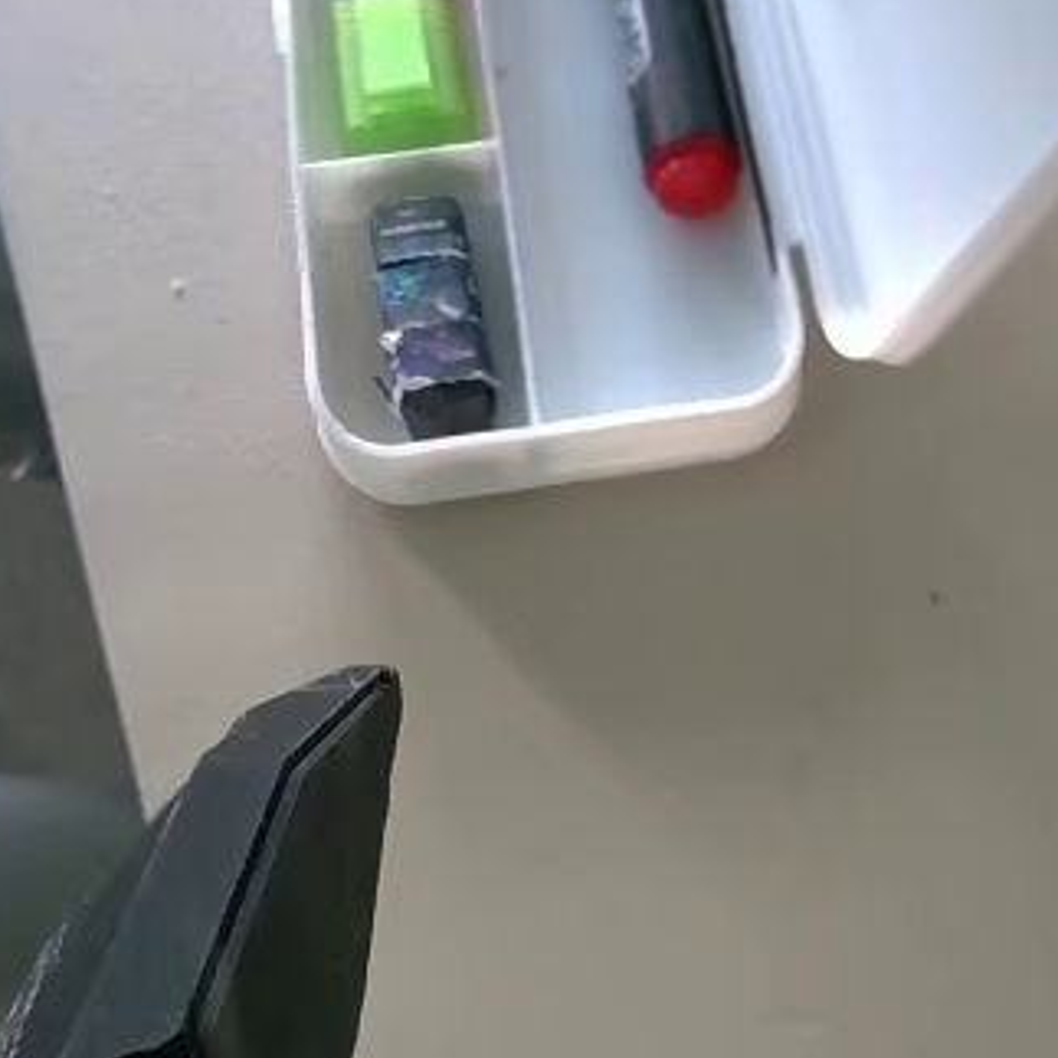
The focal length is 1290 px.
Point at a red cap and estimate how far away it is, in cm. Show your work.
Pixel: (696, 178)
Edges: (650, 176), (738, 176)
Size in pixels = 738 − 650 = 88 px
Real size ≈ 1.7 cm
Depth = focal length × real size / size in pixels = 1290 × 1.7 / 88 = 24.9 cm
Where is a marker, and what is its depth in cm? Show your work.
Pixel: (673, 50)
Edges: (624, 40), (711, 23)
Size in pixels = √((711 − 624)² + (40 − 23)²) = 89 px
Real size ≈ 1.7 cm
Depth = focal length × real size / size in pixels = 1290 × 1.7 / 89 = 24.6 cm
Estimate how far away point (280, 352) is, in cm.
24.0
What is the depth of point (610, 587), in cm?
22.4
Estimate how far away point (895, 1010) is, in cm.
19.9
